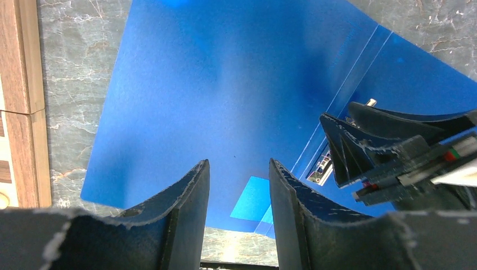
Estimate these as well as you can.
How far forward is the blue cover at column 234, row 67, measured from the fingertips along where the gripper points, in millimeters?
150
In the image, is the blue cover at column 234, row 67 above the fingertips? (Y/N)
Y
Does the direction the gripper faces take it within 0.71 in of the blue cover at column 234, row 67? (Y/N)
N
